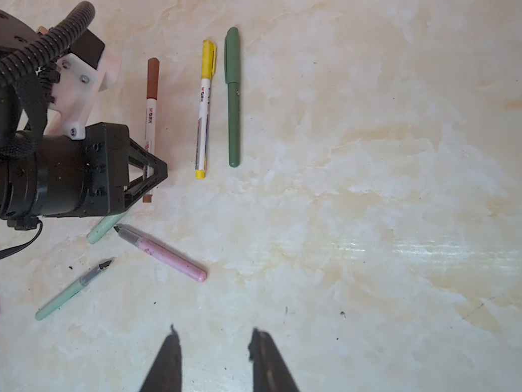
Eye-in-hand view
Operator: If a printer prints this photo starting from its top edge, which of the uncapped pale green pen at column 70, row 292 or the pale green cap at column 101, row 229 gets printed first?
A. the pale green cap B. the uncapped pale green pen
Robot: A
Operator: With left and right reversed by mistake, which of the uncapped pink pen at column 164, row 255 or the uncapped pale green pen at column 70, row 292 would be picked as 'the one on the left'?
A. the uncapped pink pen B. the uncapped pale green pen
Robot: A
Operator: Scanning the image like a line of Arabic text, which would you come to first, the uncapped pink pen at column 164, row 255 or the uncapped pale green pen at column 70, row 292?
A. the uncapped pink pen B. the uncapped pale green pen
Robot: A
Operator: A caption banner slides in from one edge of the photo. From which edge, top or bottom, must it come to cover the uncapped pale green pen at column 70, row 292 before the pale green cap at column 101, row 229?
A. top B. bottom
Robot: B
